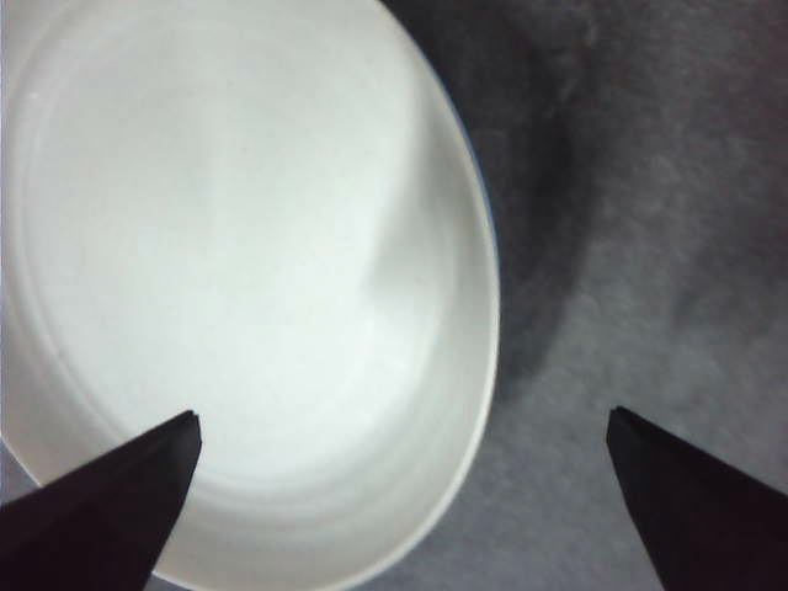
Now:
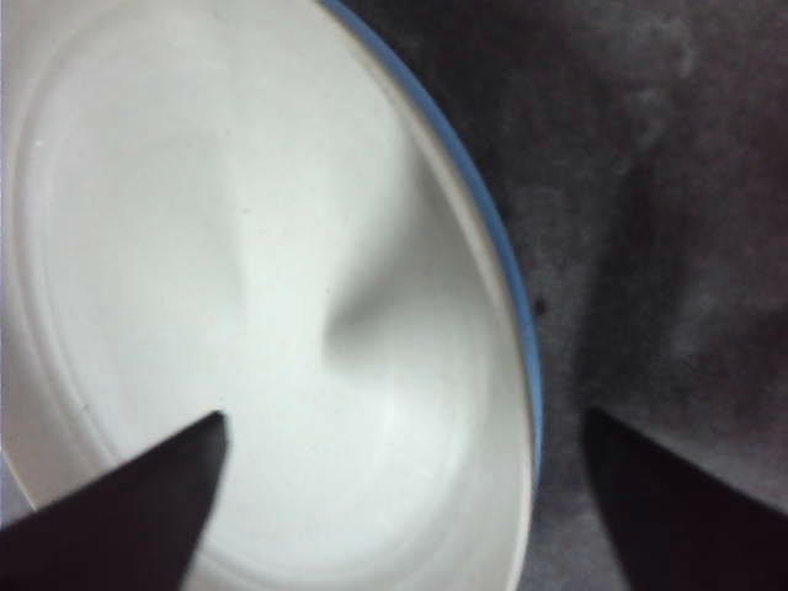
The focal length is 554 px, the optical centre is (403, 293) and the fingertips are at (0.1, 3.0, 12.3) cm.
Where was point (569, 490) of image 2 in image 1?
[512, 378]
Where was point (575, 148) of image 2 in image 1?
[514, 99]
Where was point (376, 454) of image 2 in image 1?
[358, 358]
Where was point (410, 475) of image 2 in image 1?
[388, 371]
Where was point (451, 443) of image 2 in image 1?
[424, 336]
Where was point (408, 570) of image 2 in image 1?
[385, 455]
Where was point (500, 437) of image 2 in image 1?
[467, 319]
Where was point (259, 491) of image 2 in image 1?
[243, 413]
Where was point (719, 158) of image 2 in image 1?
[615, 104]
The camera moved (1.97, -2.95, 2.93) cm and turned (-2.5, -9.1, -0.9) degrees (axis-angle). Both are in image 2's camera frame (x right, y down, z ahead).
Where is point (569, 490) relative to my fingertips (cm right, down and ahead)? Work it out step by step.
Match in image 1: (512, 378)
Lens distortion: small
Without the rotation = (512, 378) rotated by (2.5, 9.1, 0.9) degrees = (605, 359)
Shift in y = 359 − 490 = -131 px
Pixels from centre = 359 − 293 = 66 px
Depth = (focal length × move down − pixels from centre × move ahead) / shift = (554 × (-2.95) − 66 × 2.93) / (-131) = (-1634.3 − 193.38) / (-131) = -1827.68 / (-131) = 14.0 cm
Right of the camera = (x − centre x) × depth / focal length = (569 − 403) × 14.0 / 554 = 4.2 cm
Down from the camera = (y − centre y) × depth / focal length = (490 − 293) × 14.0 / 554 = 5.0 cm
Offset = (right, down, depth) − fingertips = (4.2, 5.0, 14.0) − (0.1, 3.0, 12.3) = (4.1, 2.0, 1.7) cm
Between the fingers? no
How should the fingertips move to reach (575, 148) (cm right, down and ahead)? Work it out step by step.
Match in image 1: (514, 99)
Lens distortion: small
Without the rotation = (514, 99) rotated by (2.5, 9.1, 0.9) degrees = (616, 64)
Shift in y = 64 − 148 = -84 px
Pixels from centre = 64 − 293 = -229 px
Depth = (focal length × move down − pixels from centre × move ahead) / shift = (554 × (-2.95) − (-229) × 2.93) / (-84) = (-1634.3 − (-670.97)) / (-84) = -963.33 / (-84) = 11.5 cm
Right of the camera = (x − centre x) × depth / focal length = (575 − 403) × 11.5 / 554 = 3.6 cm
Down from the camera = (y − centre y) × depth / focal length = (148 − 293) × 11.5 / 554 = -3.0 cm
Offset = (right, down, depth) − fingertips = (3.6, -3.0, 11.5) − (0.1, 3.0, 12.3) = (3.5, -6.0, -0.8) cm
Between the fingers? no
